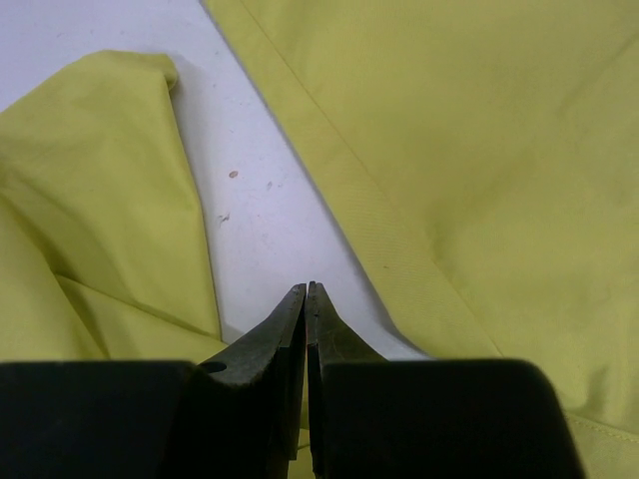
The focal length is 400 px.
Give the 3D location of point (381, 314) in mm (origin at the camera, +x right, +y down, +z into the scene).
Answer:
(31, 37, 203)

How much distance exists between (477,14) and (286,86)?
104mm

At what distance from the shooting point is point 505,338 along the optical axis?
0.614ft

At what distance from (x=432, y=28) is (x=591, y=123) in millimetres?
89

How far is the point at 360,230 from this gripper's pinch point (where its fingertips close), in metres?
0.07

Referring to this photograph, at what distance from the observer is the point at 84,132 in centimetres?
22.3

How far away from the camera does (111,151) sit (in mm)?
227

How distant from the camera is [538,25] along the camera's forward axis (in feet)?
0.62

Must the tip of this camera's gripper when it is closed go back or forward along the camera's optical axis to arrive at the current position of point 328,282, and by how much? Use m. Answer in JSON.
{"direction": "forward", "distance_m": 0.063}

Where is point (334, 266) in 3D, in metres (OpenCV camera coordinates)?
(0.007, 0.013, 0.212)

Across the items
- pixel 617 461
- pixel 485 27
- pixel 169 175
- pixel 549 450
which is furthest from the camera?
pixel 169 175

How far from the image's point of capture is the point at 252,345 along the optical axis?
3.47 inches

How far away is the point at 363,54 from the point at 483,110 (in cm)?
6.9

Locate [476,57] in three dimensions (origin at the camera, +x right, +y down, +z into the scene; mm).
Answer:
(77, -92, 194)

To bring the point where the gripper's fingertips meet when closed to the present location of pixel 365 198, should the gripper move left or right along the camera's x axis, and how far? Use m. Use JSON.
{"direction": "right", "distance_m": 0.028}

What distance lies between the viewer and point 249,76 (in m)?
0.23

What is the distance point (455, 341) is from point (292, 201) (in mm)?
112

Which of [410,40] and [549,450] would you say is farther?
[410,40]

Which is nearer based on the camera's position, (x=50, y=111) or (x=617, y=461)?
(x=617, y=461)

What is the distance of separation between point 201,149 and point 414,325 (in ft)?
0.53

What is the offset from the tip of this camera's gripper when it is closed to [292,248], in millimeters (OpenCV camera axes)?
(-11, -16, 70)

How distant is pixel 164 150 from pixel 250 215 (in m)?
0.06

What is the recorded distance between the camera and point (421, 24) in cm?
20.1

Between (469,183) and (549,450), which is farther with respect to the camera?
(469,183)

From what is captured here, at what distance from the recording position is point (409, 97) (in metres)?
0.20

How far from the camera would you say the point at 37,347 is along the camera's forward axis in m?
0.20

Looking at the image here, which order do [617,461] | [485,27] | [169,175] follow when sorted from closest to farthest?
[617,461]
[485,27]
[169,175]
